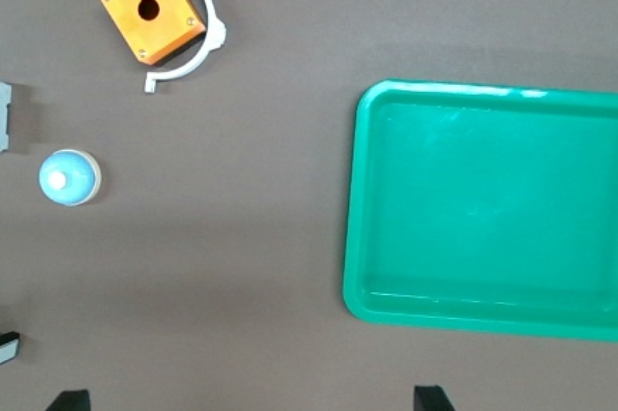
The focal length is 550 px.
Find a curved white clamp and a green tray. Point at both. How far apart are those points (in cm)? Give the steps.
Curved white clamp: pixel (215, 37), depth ≈ 58.2 cm
Green tray: pixel (509, 206), depth ≈ 60.2 cm
Offset across the image ≈ 36.9 cm
Depth offset = 60.2 - 58.2 = 2.0 cm
Total distance = √(offset across the image² + depth offset²) = √(36.9² + 2.0²) = 37.0 cm
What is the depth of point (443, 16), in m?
0.579
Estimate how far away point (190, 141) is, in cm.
61.5
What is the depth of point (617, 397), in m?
0.625
